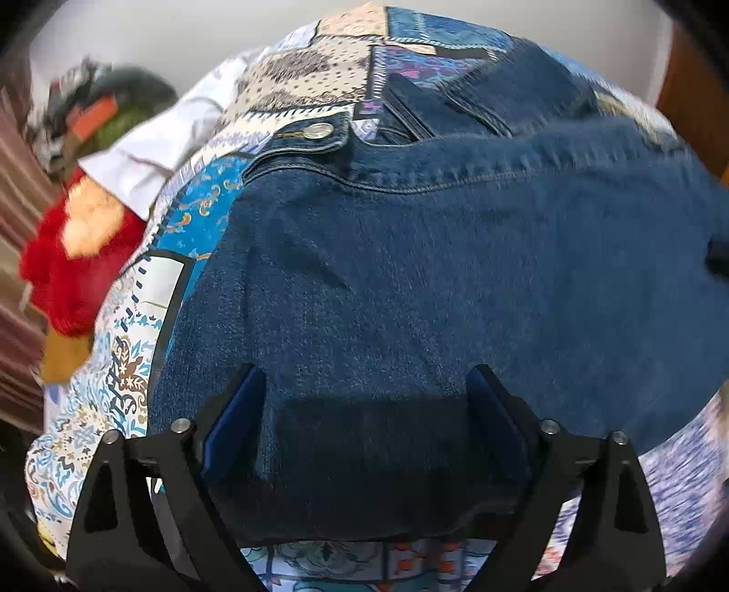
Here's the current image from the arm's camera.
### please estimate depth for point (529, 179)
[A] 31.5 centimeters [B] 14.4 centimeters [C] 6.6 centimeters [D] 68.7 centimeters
B

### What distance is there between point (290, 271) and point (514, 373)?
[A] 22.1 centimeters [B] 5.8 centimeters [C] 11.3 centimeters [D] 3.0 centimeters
C

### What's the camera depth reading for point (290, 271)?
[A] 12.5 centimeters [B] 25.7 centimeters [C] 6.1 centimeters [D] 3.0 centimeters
A

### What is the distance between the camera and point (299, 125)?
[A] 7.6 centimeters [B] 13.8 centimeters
B

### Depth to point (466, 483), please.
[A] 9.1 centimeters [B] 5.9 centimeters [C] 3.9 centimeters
A

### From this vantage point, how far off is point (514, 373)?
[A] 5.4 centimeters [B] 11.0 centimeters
B

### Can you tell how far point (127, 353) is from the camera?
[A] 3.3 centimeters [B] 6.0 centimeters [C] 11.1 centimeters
C

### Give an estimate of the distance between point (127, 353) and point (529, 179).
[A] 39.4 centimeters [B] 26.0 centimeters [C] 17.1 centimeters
B

